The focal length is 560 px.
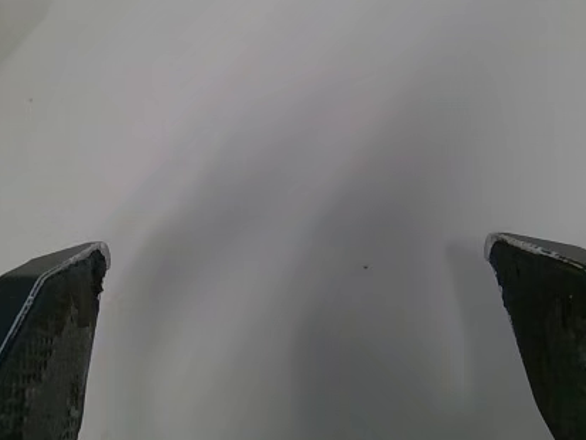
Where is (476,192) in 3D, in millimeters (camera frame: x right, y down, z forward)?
(43, -7, 133)

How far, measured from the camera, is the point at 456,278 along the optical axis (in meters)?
0.124

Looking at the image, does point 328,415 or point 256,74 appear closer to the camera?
point 328,415

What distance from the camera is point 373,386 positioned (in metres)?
0.114

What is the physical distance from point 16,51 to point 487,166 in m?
0.143

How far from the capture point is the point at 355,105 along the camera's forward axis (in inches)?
5.83

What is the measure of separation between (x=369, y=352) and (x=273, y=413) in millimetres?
24

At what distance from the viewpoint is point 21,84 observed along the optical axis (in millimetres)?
162

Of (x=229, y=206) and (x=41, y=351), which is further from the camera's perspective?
(x=229, y=206)

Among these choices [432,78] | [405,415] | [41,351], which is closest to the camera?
[41,351]

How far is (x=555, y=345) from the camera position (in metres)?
0.083

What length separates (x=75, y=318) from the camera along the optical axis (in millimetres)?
83

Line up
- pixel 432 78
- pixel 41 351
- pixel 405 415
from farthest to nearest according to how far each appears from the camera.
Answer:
pixel 432 78, pixel 405 415, pixel 41 351

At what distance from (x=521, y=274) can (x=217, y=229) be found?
69 millimetres

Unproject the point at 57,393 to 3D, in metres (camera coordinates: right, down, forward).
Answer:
(-0.032, 0.024, 0.075)

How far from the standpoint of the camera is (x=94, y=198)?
140 mm

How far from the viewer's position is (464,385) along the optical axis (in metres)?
0.111

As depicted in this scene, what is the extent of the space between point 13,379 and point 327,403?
0.067 meters

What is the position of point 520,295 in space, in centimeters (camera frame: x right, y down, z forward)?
(3.7, 1.2, 9.3)

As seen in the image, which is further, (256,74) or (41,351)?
(256,74)

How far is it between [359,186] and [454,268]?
0.098ft

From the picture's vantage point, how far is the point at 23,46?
6.69 inches

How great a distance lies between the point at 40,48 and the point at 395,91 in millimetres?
109
